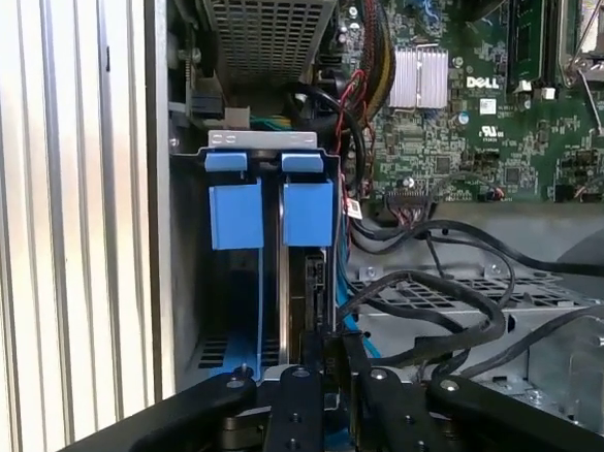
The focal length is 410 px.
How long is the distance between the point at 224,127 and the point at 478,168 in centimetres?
20.9

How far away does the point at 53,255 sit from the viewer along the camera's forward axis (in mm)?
302

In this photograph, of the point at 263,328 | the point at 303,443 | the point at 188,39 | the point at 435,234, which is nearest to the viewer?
the point at 303,443

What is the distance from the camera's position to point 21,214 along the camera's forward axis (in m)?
0.297

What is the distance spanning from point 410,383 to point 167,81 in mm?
131

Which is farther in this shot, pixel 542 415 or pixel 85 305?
pixel 85 305

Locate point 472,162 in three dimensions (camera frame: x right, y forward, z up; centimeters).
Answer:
(13.2, 31.7, 4.9)

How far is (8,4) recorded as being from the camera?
11.24 inches

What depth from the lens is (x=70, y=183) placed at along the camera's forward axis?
0.985ft

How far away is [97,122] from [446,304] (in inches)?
10.92

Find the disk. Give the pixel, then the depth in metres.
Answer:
(306,291), 0.177 metres

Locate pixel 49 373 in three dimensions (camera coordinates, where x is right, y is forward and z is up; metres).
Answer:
(-0.194, 0.308, -0.113)

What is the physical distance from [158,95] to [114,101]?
0.591ft

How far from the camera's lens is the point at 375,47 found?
234mm

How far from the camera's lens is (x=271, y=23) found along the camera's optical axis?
0.589 ft

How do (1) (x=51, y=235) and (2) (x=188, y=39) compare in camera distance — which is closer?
(2) (x=188, y=39)

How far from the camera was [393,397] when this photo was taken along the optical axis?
97 mm

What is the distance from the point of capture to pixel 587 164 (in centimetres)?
32.1
